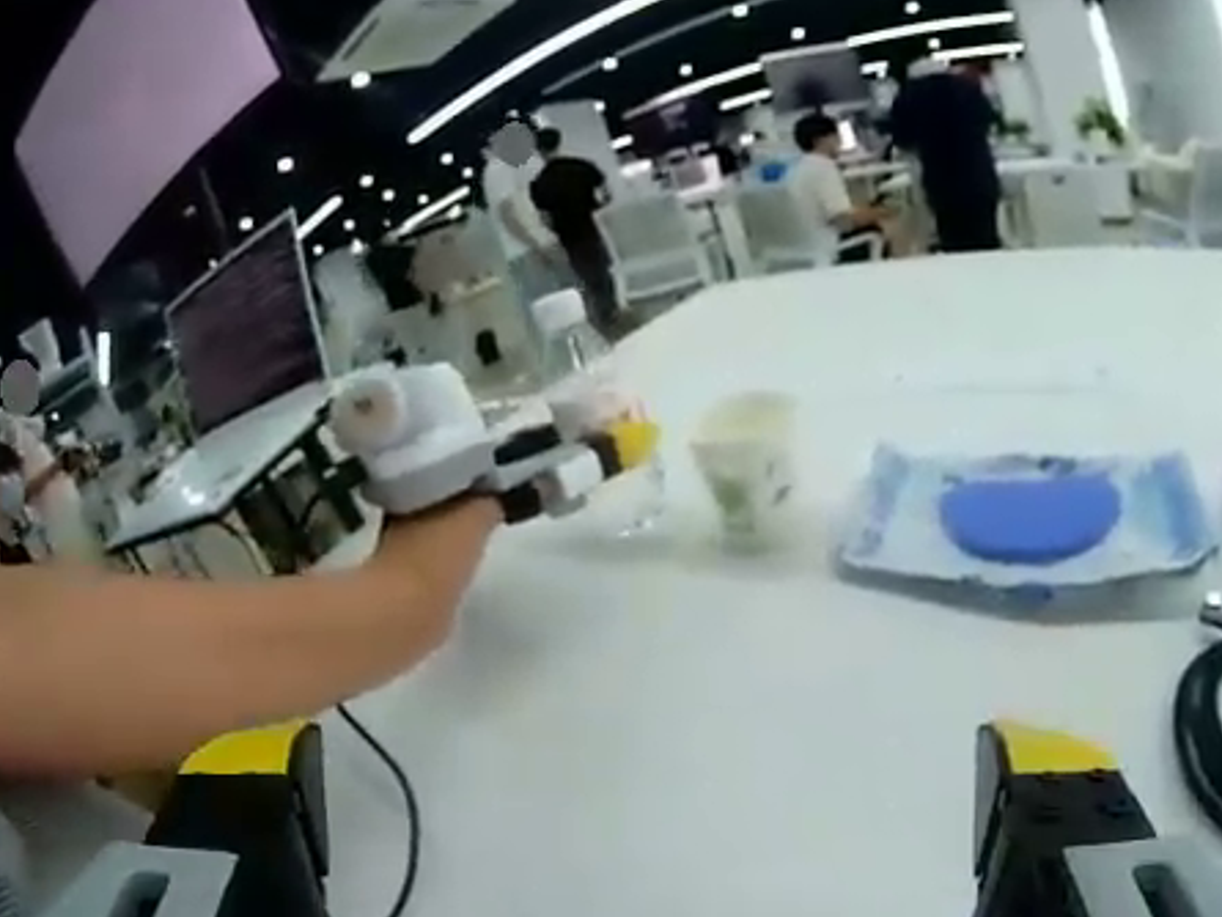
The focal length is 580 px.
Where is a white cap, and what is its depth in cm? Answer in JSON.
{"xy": [558, 311], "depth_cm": 37.0}
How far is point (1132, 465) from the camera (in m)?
0.249
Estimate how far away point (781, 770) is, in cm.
21.5
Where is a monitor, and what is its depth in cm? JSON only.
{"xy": [248, 336], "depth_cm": 63.1}
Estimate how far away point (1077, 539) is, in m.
0.232
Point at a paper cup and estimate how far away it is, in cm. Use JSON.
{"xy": [742, 446], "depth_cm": 31.9}
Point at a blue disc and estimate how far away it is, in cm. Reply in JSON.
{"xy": [1042, 523], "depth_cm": 25.6}
